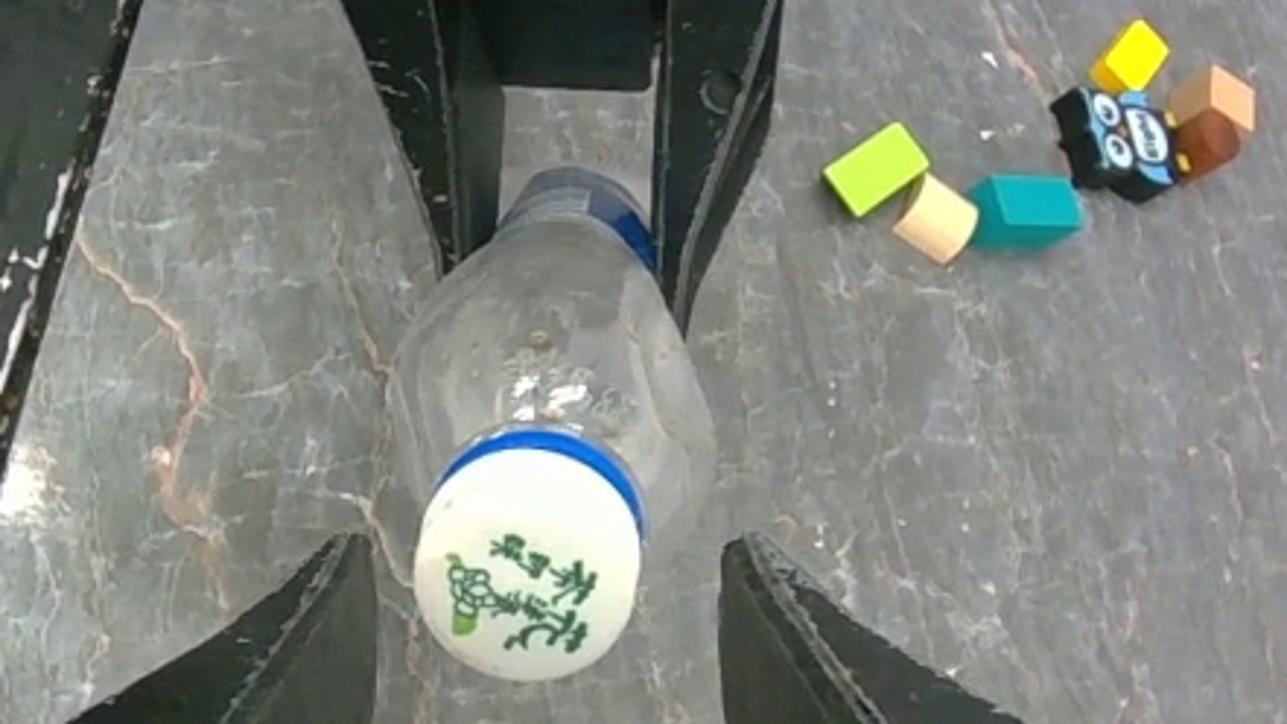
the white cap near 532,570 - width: 3.0 centimeters
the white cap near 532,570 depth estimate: 16.6 centimeters
